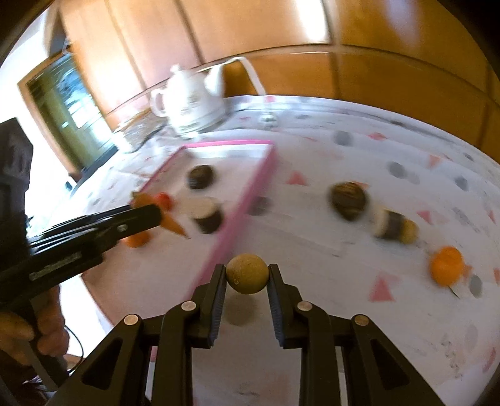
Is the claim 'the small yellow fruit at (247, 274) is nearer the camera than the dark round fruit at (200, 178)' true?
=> yes
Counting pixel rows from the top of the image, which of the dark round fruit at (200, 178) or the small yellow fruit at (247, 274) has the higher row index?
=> the small yellow fruit
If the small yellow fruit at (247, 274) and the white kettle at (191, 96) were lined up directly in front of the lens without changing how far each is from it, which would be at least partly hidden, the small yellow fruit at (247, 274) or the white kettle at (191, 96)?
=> the white kettle
